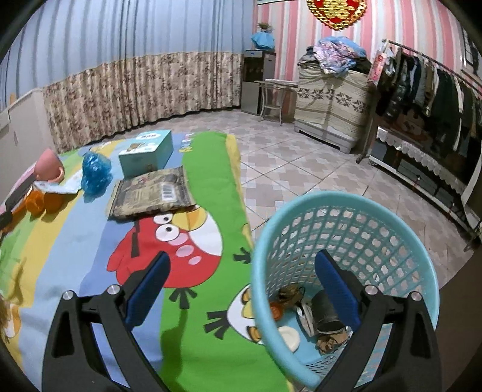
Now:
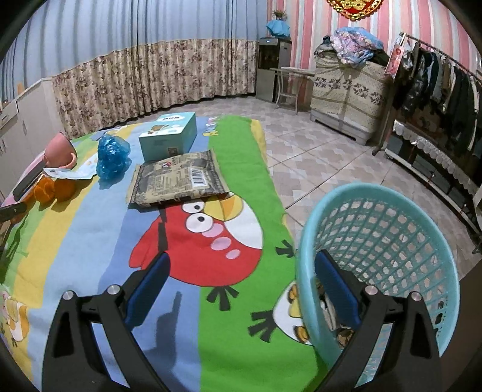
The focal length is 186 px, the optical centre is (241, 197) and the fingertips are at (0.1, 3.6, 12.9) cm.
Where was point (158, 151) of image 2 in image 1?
[135, 167]
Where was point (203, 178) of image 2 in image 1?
[172, 192]
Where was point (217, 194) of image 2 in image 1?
[184, 207]
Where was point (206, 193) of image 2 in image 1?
[174, 206]
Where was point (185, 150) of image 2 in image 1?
[160, 166]
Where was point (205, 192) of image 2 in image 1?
[173, 205]
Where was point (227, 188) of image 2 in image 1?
[193, 201]
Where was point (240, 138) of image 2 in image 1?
[213, 154]
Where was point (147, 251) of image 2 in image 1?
[122, 257]
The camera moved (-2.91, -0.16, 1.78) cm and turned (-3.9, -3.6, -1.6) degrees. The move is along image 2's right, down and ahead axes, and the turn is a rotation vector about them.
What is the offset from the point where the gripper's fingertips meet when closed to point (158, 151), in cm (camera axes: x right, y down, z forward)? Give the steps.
Match in image 1: (135, 167)
Lens distortion: too large to triangulate
Estimated depth ≈ 25.5 cm
Right of the camera ≈ -12.7 cm
Down from the camera ≈ -7.0 cm
Offset = (right, down, depth) - fingertips = (-12.7, -7.0, 25.5) - (0.1, 3.6, 12.9) = (-12.8, -10.6, 12.6) cm
Between the fingers? no
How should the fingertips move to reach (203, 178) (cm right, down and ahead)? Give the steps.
Match in image 1: (172, 192)
Lens distortion: too large to triangulate
Estimated depth ≈ 21.2 cm
Right of the camera = (x - centre x) · depth / focal length = (203 - 241) · 21.2 / 186 = -4.3 cm
Down from the camera = (y - centre y) · depth / focal length = (178 - 197) · 21.2 / 186 = -2.2 cm
Offset = (right, down, depth) - fingertips = (-4.3, -2.2, 21.2) - (0.1, 3.6, 12.9) = (-4.4, -5.8, 8.3) cm
Between the fingers? no
